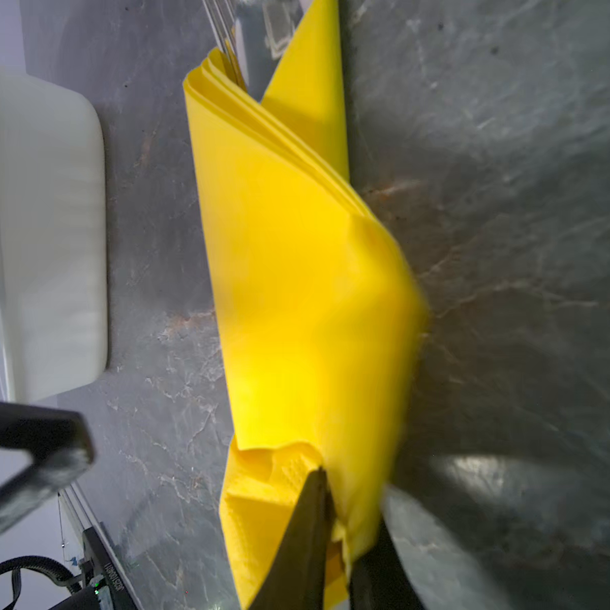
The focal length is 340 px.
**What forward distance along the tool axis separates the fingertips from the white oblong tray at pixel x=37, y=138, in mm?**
180 millimeters.

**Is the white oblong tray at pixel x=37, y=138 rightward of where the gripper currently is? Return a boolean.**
False

